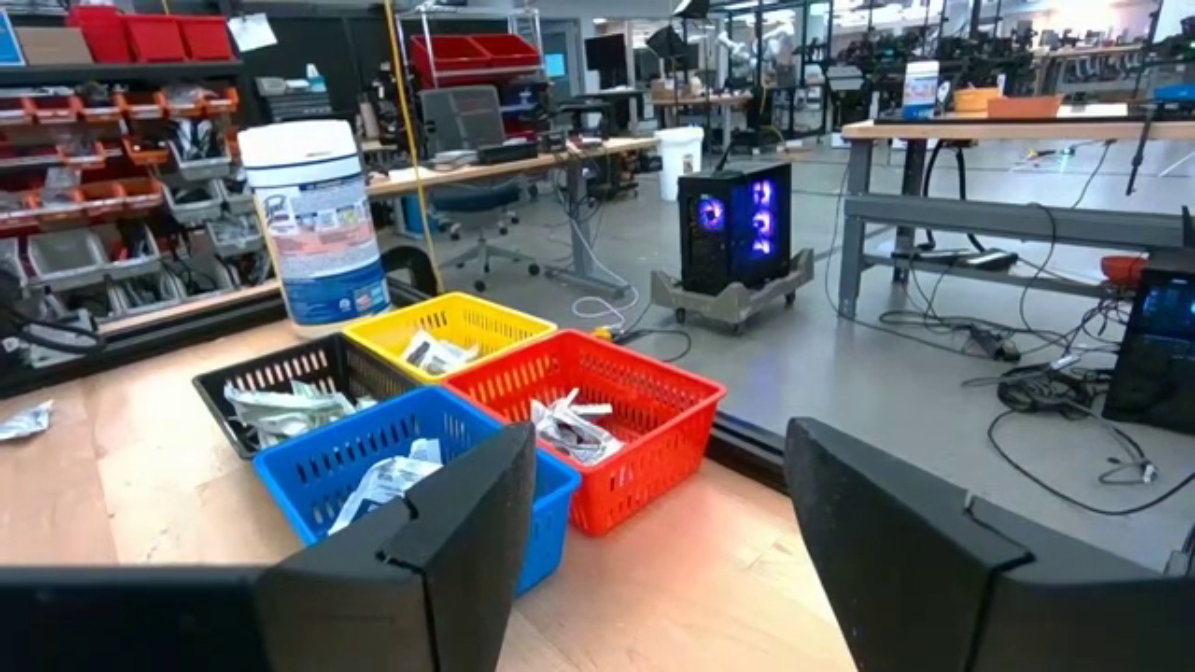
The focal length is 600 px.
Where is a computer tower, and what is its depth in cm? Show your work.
Pixel: (736, 204)
Edge pixels: (734, 170), (738, 280)
Size in pixels = √((738 - 734)² + (280 - 170)²) = 110 px
Actual size ≈ 49.9 cm
Distance from the camera = focal length · actual size / size in pixels = 600 · 49.9 / 110 = 272.2 cm
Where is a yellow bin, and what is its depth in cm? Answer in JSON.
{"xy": [467, 320], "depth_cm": 56.4}
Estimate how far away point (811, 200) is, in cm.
456.8
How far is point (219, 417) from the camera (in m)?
0.415
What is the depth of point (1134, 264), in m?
1.952
